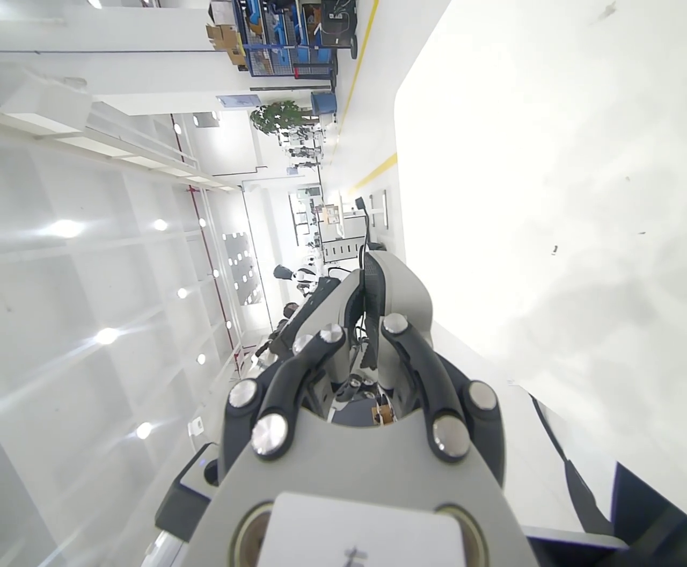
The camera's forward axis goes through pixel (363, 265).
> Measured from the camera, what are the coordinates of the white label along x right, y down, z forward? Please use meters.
(-0.010, 0.048, 0.043)
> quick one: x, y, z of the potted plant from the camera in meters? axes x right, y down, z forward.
(-1.546, -2.938, 4.669)
